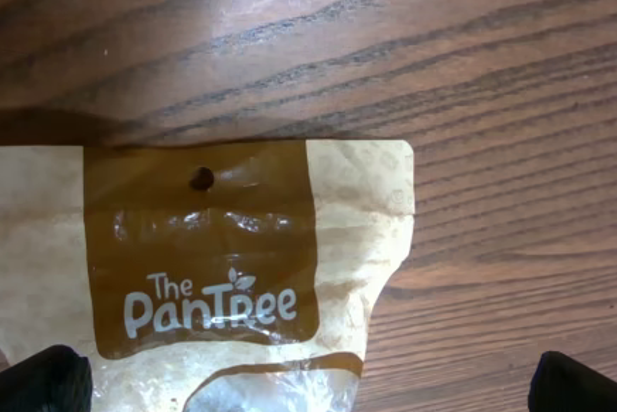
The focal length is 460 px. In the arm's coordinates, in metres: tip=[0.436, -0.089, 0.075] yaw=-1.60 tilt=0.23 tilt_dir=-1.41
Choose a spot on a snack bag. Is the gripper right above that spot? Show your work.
Snack bag: pixel (194, 261)
Going straight down, the gripper lands at: (260, 251)
Gap right in the picture: about -0.020 m
Gap up in the picture: about -0.001 m
Picture right, in the arm's axes = (cos(yaw), sin(yaw)) = (cos(-1.60), sin(-1.60)) = (-0.029, -1.000)
Picture up, in the arm's axes = (-sin(yaw), cos(yaw)) = (1.000, -0.029)
Move = gap right * picture right + gap up * picture up = -0.020 * (-0.029, -1.000) + (-0.001) * (1.000, -0.029) = (0.000, 0.020) m
Goal = tip + move = (0.436, -0.089) + (0.000, 0.020) = (0.436, -0.069) m
Distance to move = sqrt(0.000^2 + 0.020^2) = 0.02000 m
Lined up (within 0.02 m)? 0.02000 >= 0.02, so no
